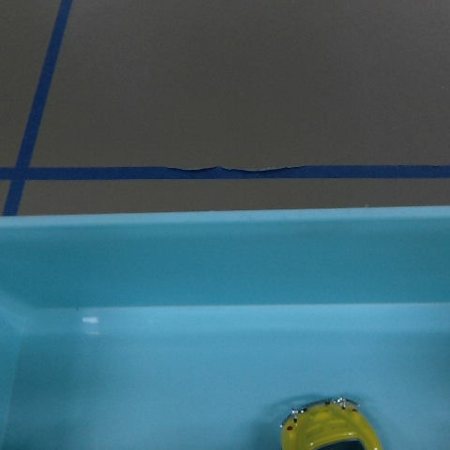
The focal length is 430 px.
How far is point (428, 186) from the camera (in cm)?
28.3
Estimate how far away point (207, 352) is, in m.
0.243
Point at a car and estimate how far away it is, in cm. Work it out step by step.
Location: (330, 424)
Edges: (281, 423), (369, 423)
Size in pixels = 369 - 281 = 88 px
True size ≈ 4.3 cm
Distance = focal length · true size / size in pixels = 430 · 4.3 / 88 = 21.0 cm
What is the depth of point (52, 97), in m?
0.328
